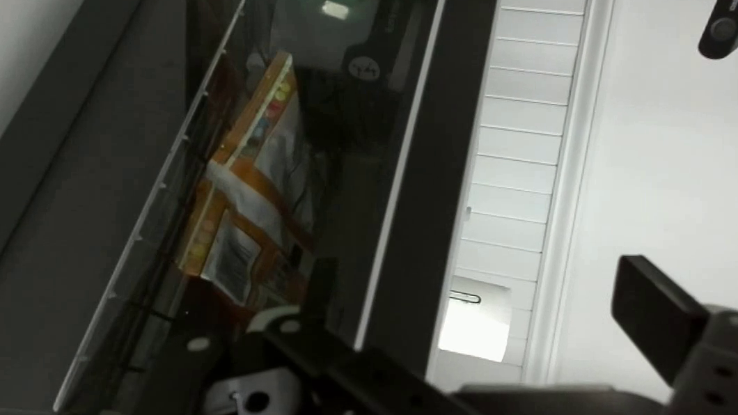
> Say which is nearer to the lens: the surface at x=393, y=309 or the surface at x=515, y=124.
surface at x=393, y=309
> Say which is nearer to the lens: the surface at x=378, y=255 or the surface at x=538, y=215.
surface at x=378, y=255
> Say which is nearer to the lens: the surface at x=164, y=224 or the surface at x=351, y=164.
surface at x=164, y=224
> Give me the range from the camera to the surface at x=546, y=204. Answer in cm. Just the number.
141.6
> What is the direct line distance between the surface at x=538, y=215 and the surface at x=164, y=224, in cm? Just the number.
132.7
> Between the surface at x=546, y=204 and the surface at x=393, y=309, what's the distance, in cm? Just the number.
132.3
> Please estimate how far the surface at x=378, y=255 lies from the surface at x=515, y=124. Answer in cm. Just the number.
136.3
